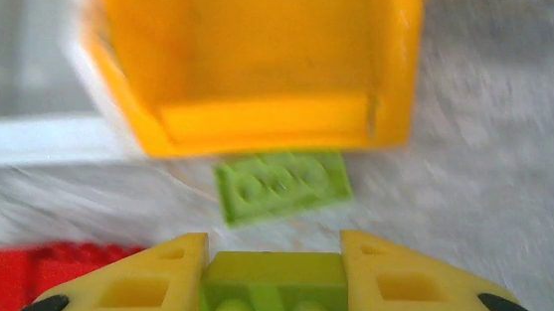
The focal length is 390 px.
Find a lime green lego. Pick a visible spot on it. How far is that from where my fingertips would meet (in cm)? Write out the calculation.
Where the fingertips would meet: at (272, 252), depth ≈ 9.3 cm
Lime green lego: at (271, 289), depth ≈ 7.2 cm
Forward = object depth - fingertip depth = 7.2 - 9.3 = -2.1 cm
Right of the fingertips ≈ 0.0 cm
Down from the fingertips ≈ -0.1 cm
Total distance = √(forward² + right² + down²) = √((-2.1)² + 0.0² + (-0.1)²) = 2.1 cm
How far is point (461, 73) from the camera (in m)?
0.192
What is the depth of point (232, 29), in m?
0.218
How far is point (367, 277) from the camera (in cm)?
6.8
